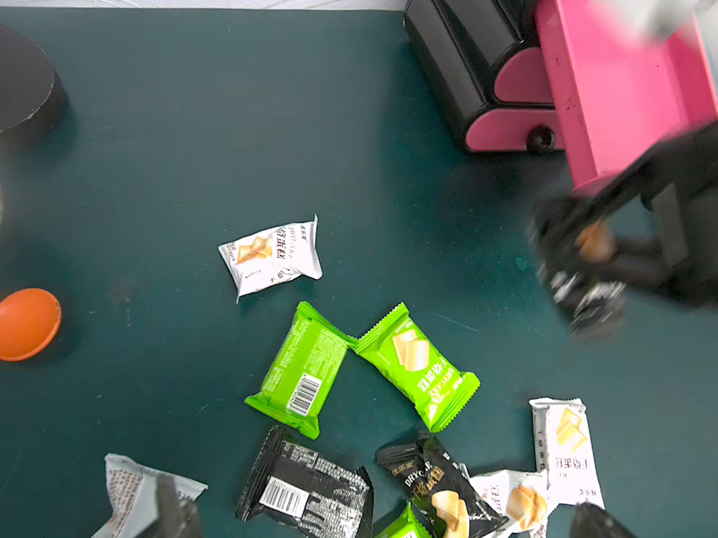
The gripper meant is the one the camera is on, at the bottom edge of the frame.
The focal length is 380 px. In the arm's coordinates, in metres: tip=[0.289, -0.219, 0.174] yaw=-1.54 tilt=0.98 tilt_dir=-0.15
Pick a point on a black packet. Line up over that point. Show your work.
Black packet: at (306, 492)
Spot straight below the gripper: (321, 523)
Error right in the image ≈ -0.011 m
Error up in the image ≈ 0.015 m
Image right, in the arm's axes = (cos(yaw), sin(yaw)) = (cos(-1.54), sin(-1.54)) = (0.031, -1.000)
Image up, in the arm's axes = (-sin(yaw), cos(yaw)) = (1.000, 0.031)
Move = error right × image right + error up × image up = -0.011 × (0.031, -1.000) + 0.015 × (1.000, 0.031) = (0.015, 0.011) m
New position = tip + move = (0.289, -0.219) + (0.015, 0.011) = (0.304, -0.208) m
Distance to move = √(0.015² + 0.011²) = 0.019 m
Lined up before the move (within 0.02 m)? 0.019 < 0.02, so yes
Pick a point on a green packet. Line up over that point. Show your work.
Green packet: at (395, 345)
Spot straight below the gripper: (321, 523)
Error right in the image ≈ 0.046 m
Error up in the image ≈ 0.111 m
Image right, in the arm's axes = (cos(yaw), sin(yaw)) = (cos(-1.54), sin(-1.54)) = (0.031, -1.000)
Image up, in the arm's axes = (-sin(yaw), cos(yaw)) = (1.000, 0.031)
Move = error right × image right + error up × image up = 0.046 × (0.031, -1.000) + 0.111 × (1.000, 0.031) = (0.112, -0.043) m
New position = tip + move = (0.289, -0.219) + (0.112, -0.043) = (0.401, -0.262) m
Distance to move = √(0.112² + (-0.043)²) = 0.120 m
Lined up before the move (within 0.02 m)? 0.120 ≥ 0.02, so no
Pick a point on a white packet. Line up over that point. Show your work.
White packet: at (273, 255)
Spot straight below the gripper: (321, 523)
Error right in the image ≈ -0.050 m
Error up in the image ≈ 0.168 m
Image right, in the arm's axes = (cos(yaw), sin(yaw)) = (cos(-1.54), sin(-1.54)) = (0.031, -1.000)
Image up, in the arm's axes = (-sin(yaw), cos(yaw)) = (1.000, 0.031)
Move = error right × image right + error up × image up = -0.050 × (0.031, -1.000) + 0.168 × (1.000, 0.031) = (0.166, 0.055) m
New position = tip + move = (0.289, -0.219) + (0.166, 0.055) = (0.455, -0.164) m
Distance to move = √(0.166² + 0.055²) = 0.175 m
Lined up before the move (within 0.02 m)? 0.175 ≥ 0.02, so no
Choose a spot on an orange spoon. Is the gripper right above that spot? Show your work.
Orange spoon: at (23, 320)
Spot straight below the gripper: (321, 523)
Error right in the image ≈ -0.185 m
Error up in the image ≈ 0.101 m
Image right, in the arm's axes = (cos(yaw), sin(yaw)) = (cos(-1.54), sin(-1.54)) = (0.031, -1.000)
Image up, in the arm's axes = (-sin(yaw), cos(yaw)) = (1.000, 0.031)
Move = error right × image right + error up × image up = -0.185 × (0.031, -1.000) + 0.101 × (1.000, 0.031) = (0.095, 0.188) m
New position = tip + move = (0.289, -0.219) + (0.095, 0.188) = (0.384, -0.031) m
Distance to move = √(0.095² + 0.188²) = 0.211 m
Lined up (within 0.02 m)? 0.211 ≥ 0.02, so no
